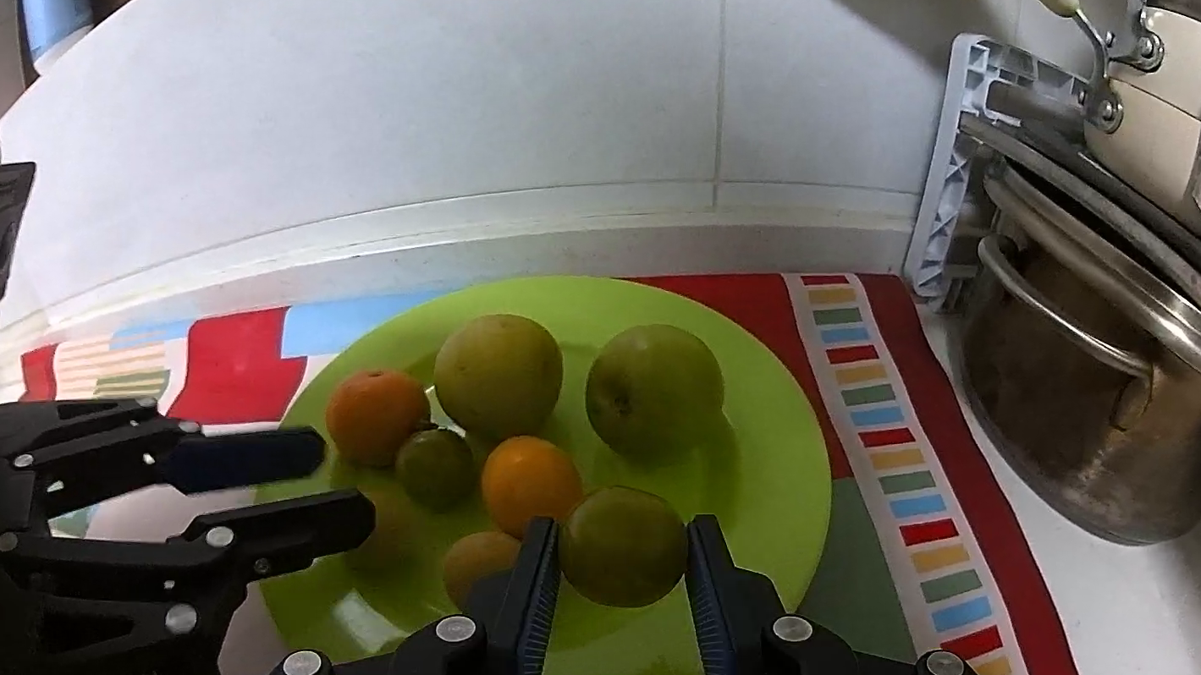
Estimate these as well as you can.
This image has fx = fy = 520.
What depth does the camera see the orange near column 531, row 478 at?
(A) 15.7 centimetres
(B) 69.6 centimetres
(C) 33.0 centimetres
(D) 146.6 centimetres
(A) 15.7 centimetres
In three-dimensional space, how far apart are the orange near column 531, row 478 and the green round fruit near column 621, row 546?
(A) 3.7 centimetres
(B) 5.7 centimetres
(B) 5.7 centimetres
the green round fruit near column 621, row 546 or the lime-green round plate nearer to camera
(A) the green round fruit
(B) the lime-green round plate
(A) the green round fruit
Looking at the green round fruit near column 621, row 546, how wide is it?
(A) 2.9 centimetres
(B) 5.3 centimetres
(A) 2.9 centimetres
